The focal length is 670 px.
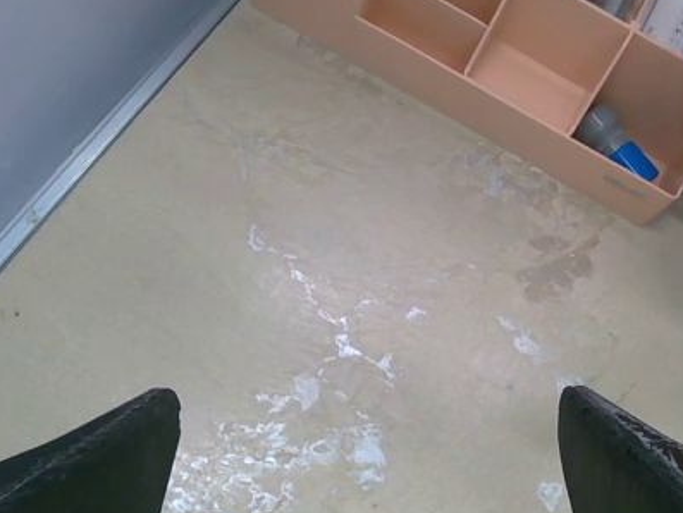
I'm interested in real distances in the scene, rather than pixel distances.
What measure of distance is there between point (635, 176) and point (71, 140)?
369 mm

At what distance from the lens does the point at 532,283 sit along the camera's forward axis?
431 mm

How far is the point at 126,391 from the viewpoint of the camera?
37.7cm

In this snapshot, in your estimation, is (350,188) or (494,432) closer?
(494,432)

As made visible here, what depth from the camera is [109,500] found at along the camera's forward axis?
0.373ft

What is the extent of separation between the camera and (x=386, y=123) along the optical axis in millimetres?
468

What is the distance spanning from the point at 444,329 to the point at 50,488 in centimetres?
33.3

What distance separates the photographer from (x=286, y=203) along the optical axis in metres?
0.434

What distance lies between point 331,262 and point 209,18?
0.684ft

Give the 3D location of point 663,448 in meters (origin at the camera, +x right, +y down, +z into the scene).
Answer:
(0.050, 0.030, 0.099)

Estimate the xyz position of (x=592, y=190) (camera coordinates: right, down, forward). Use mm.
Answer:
(175, -46, 455)

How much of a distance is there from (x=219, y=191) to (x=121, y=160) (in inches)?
2.49

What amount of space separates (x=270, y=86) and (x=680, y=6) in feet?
1.038

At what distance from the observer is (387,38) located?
44.8 centimetres

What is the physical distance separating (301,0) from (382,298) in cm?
21.0

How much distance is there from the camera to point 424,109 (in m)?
0.476

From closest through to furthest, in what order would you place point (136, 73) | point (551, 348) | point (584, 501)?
point (584, 501)
point (551, 348)
point (136, 73)

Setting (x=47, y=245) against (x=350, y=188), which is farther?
(x=350, y=188)

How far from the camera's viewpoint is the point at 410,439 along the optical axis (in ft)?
1.250

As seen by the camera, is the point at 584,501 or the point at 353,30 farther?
the point at 353,30

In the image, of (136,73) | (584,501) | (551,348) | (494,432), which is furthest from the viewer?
(136,73)

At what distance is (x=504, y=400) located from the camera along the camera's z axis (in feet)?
1.302

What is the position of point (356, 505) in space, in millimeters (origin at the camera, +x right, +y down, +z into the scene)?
(9, 137, 364)
